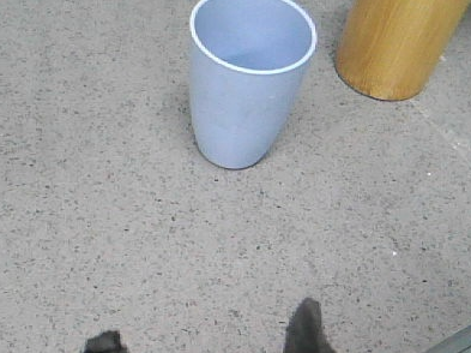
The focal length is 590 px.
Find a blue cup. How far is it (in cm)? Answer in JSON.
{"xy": [254, 39], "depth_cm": 40.4}
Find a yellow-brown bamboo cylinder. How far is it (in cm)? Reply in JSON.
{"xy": [403, 21], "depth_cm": 42.8}
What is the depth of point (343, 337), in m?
0.373
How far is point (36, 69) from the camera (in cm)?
47.0
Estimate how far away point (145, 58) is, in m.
0.490
